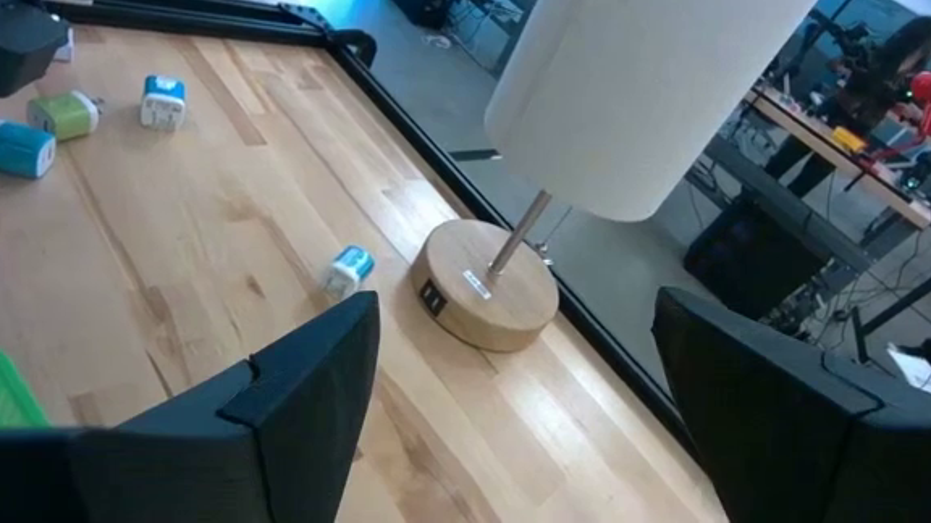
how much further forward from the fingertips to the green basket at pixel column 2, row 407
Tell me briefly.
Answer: 3.9 inches more.
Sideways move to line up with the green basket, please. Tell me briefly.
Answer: 9.0 inches to the left or so.
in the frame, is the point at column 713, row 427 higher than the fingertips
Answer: No.
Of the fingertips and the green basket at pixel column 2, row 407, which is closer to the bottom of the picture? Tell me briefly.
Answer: The green basket at pixel column 2, row 407 is closer to the bottom edge than the fingertips.
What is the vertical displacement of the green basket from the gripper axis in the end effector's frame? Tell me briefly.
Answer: 4.1 inches down in the wrist view.
